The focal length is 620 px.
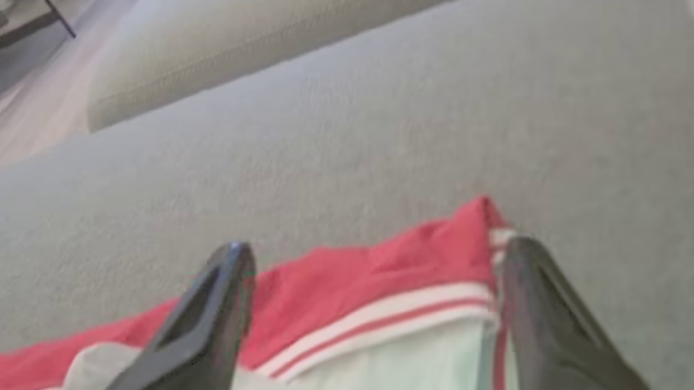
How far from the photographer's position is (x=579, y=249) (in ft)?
0.68

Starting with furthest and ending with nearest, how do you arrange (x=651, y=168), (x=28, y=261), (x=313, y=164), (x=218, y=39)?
(x=218, y=39)
(x=28, y=261)
(x=313, y=164)
(x=651, y=168)

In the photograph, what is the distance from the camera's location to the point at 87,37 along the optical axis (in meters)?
2.27

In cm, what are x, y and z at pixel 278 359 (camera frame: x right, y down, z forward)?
(-2.3, 5.5, 20.9)

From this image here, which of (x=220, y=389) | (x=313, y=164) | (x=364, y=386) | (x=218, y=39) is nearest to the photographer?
(x=220, y=389)

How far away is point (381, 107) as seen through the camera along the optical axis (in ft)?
1.07

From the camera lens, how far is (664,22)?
11.28 inches

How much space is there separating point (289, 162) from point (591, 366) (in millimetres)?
253

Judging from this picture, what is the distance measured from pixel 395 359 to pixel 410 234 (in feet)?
0.17

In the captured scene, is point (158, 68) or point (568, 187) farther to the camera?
point (158, 68)

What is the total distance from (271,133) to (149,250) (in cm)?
9.3

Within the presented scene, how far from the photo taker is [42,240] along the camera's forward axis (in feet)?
1.23

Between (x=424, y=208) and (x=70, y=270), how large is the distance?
0.20m

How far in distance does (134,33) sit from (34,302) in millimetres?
487

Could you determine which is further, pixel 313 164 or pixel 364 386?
pixel 313 164

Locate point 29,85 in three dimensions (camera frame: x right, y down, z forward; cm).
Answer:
(-106.0, -36.7, 211.5)

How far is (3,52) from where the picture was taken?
103.11 inches

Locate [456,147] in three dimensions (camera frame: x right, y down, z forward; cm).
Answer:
(4.8, -2.1, 27.4)

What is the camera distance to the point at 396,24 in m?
0.41

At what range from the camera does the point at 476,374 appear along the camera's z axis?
0.18m

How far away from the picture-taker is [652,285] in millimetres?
189

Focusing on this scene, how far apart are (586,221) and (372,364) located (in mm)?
91

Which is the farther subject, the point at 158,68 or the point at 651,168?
the point at 158,68
